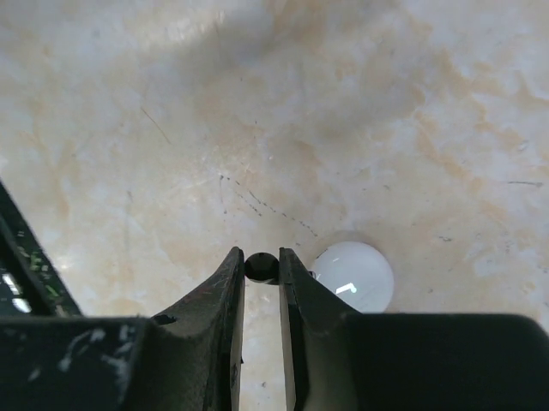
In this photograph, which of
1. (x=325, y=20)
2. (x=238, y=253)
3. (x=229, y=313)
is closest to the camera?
(x=229, y=313)

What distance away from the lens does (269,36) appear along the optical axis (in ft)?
0.622

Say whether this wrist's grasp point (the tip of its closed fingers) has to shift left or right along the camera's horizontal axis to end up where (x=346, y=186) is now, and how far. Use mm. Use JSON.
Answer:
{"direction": "right", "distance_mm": 47}

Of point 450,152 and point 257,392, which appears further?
point 257,392

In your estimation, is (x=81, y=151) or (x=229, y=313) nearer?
(x=229, y=313)

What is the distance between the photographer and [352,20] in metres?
0.187

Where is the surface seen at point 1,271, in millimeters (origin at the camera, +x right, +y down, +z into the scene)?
(-179, 42, 218)

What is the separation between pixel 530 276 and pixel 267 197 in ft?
0.552

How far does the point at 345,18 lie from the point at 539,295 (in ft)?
0.668

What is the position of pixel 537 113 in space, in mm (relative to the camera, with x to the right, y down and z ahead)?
(150, -54, 189)

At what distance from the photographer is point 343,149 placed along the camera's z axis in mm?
197

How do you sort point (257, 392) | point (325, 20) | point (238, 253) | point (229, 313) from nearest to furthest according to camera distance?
point (229, 313)
point (238, 253)
point (325, 20)
point (257, 392)

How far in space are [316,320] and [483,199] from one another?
17.3 centimetres

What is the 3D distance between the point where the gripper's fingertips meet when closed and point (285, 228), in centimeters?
5.8

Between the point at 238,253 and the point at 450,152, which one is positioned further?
the point at 450,152

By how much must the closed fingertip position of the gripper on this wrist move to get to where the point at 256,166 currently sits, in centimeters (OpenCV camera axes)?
(-0.7, -4.5, 5.2)

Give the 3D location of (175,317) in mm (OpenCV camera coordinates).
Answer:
(-22, 24, 74)

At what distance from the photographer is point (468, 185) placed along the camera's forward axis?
0.197 m

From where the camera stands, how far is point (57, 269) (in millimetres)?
217

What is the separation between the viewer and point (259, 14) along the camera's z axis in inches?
7.41

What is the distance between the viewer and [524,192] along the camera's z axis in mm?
196

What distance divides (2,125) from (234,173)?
0.482 ft

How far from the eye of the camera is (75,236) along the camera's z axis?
0.213m

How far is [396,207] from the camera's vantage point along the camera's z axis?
0.201 m

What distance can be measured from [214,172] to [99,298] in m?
0.114

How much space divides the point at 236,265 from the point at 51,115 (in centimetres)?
16.8

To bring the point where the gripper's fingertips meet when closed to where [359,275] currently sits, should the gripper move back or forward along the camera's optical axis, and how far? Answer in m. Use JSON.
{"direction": "forward", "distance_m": 0.038}
